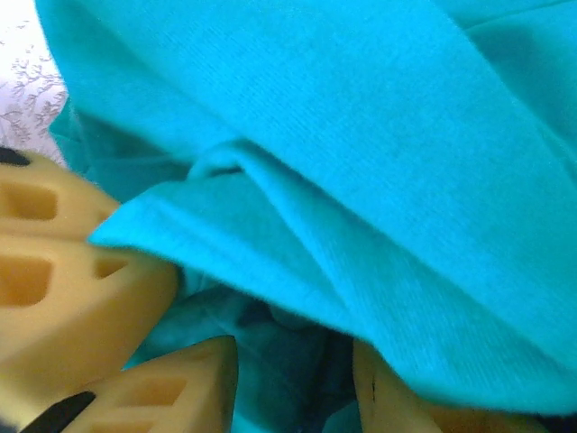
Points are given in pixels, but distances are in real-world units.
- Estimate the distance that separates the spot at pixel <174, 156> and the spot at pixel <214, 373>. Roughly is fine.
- 6 centimetres
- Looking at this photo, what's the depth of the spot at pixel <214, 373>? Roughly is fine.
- 7 centimetres
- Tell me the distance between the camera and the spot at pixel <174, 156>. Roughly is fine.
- 10 centimetres
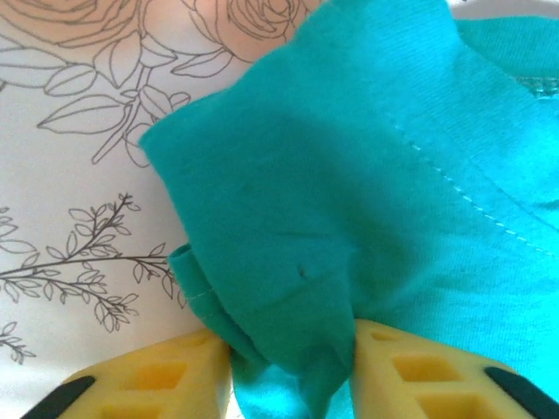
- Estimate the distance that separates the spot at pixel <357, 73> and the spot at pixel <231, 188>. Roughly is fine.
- 4 centimetres
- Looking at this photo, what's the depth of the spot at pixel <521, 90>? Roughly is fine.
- 9 centimetres
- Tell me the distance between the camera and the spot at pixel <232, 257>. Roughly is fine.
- 8 centimetres
